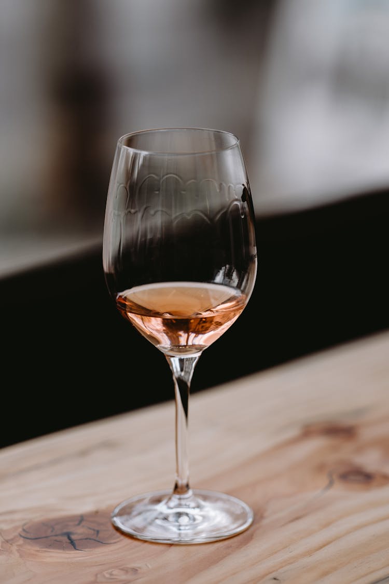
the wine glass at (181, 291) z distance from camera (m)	0.648
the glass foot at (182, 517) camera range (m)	0.678
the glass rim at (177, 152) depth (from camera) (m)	0.647
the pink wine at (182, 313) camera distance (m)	0.650
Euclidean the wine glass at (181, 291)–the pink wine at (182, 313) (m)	0.011
